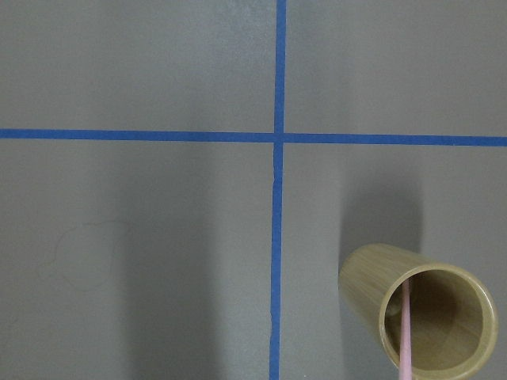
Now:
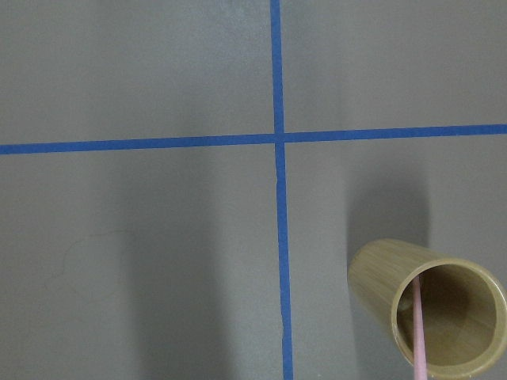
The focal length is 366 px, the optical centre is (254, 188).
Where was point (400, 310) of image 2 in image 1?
[388, 315]
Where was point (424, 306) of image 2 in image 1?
[412, 311]
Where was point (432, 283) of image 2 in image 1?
[422, 288]
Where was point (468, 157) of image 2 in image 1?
[464, 167]
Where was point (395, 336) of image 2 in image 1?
[382, 337]
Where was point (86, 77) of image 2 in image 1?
[90, 67]
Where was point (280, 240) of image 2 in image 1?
[273, 239]
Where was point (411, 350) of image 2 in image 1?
[397, 353]
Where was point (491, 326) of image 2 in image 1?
[477, 333]
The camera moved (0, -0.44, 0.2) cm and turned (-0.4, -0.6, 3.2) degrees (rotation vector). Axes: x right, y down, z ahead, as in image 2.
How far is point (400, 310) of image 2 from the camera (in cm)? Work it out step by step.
Same point in image 1: (388, 315)
Lens distortion: small
Without the rotation = (388, 315) rotated by (0.4, 0.6, -3.2) degrees = (399, 305)
Shift in y = 305 − 310 = -5 px, too small to triangulate
Estimated depth ≈ 35.9 cm
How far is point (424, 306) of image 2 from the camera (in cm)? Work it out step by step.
Same point in image 1: (412, 311)
Lens distortion: small
Without the rotation = (412, 311) rotated by (0.4, 0.6, -3.2) degrees = (423, 300)
Shift in y = 300 − 306 = -6 px, too small to triangulate
Estimated depth ≈ 34.2 cm
